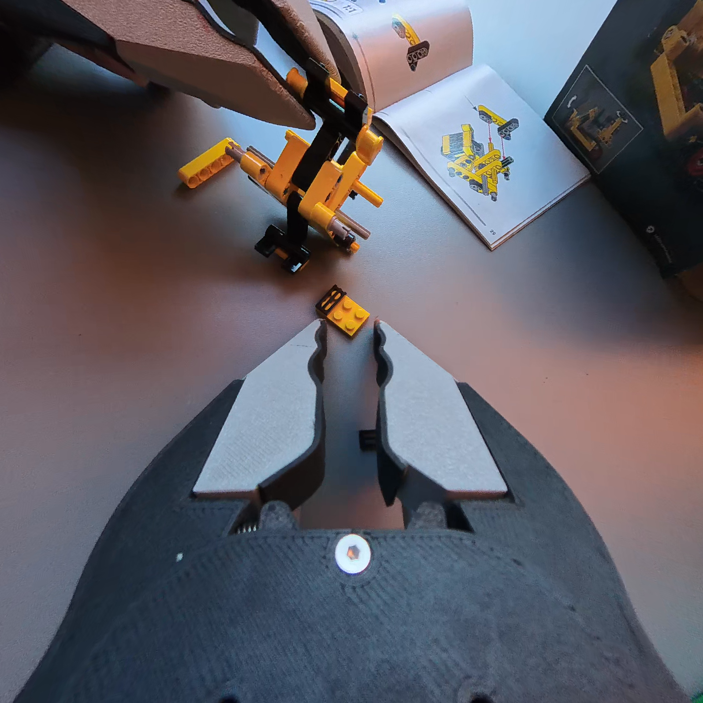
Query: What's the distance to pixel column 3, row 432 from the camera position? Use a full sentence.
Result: The estimated depth of pixel column 3, row 432 from the camera is 127 millimetres.
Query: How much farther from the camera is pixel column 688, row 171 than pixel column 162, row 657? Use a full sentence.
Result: The range offset of pixel column 688, row 171 beyond pixel column 162, row 657 is 116 millimetres.
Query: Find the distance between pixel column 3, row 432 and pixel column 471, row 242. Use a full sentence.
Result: The distance of pixel column 3, row 432 from pixel column 471, row 242 is about 249 millimetres.
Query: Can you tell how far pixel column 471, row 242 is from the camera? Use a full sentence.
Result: From the viewpoint of this photo, pixel column 471, row 242 is 179 millimetres away.
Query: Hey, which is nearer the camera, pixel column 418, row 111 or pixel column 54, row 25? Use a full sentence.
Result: Of pixel column 418, row 111 and pixel column 54, row 25, the one in front from the camera's view is pixel column 54, row 25.
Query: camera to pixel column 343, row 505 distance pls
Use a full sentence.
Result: Pixel column 343, row 505 has a depth from the camera of 133 millimetres.
